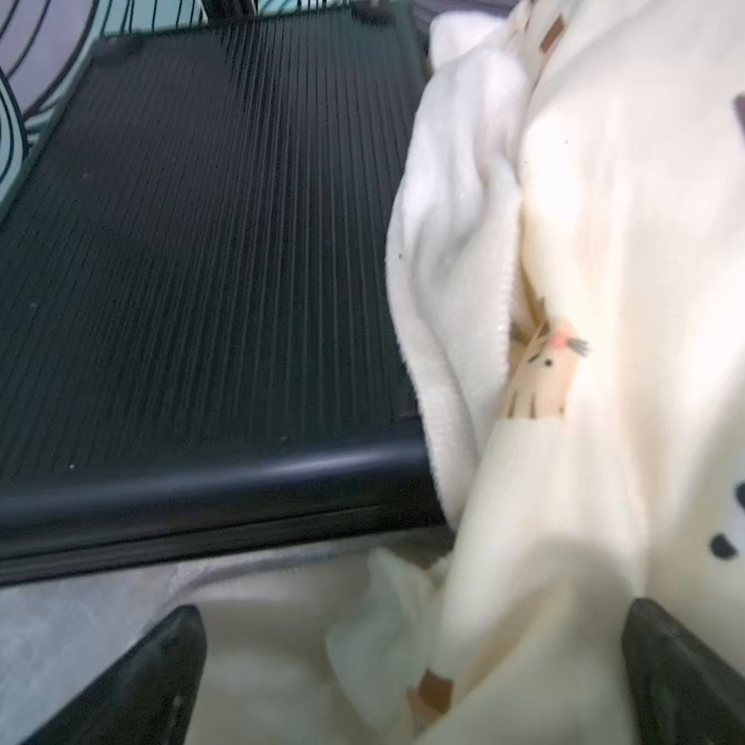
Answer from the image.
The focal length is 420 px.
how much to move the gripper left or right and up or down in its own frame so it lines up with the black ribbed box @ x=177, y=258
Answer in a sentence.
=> It's 3.5 in to the left and 2.1 in up.
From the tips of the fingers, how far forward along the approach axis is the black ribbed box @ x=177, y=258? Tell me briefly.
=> 3.9 in in the pointing direction.
